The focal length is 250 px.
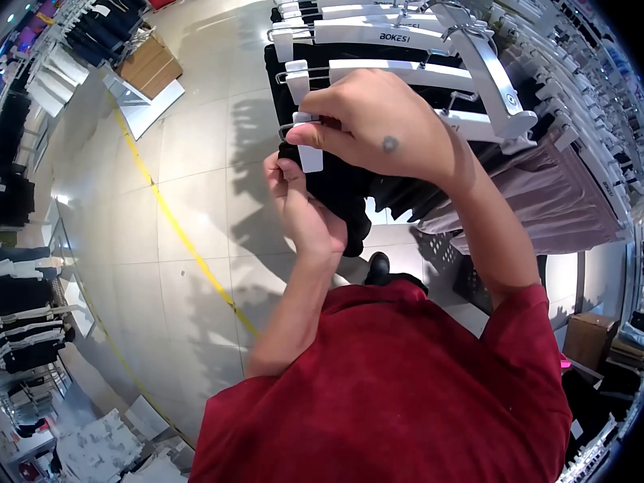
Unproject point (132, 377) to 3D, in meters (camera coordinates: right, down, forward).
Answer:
(-1.675, 1.235, 1.477)

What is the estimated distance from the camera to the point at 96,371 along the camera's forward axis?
139.6cm

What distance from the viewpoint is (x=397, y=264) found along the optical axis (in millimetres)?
1455

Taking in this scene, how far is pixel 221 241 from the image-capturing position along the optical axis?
1516 mm

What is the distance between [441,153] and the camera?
0.151 metres

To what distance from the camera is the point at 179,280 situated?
1521 millimetres

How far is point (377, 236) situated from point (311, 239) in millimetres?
1262

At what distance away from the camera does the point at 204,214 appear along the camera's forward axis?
1.531 metres

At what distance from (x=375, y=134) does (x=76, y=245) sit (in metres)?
3.107

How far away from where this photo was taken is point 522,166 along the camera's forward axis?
366 mm

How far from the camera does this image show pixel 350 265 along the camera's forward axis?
1.436 m

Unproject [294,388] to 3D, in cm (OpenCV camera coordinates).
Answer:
(-3.0, 17.7, 25.7)

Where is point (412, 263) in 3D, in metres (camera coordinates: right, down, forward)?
(0.554, 0.129, 1.428)

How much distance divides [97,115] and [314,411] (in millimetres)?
3238

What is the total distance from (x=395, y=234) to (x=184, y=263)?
55.80 inches

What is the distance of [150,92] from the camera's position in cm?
143.4
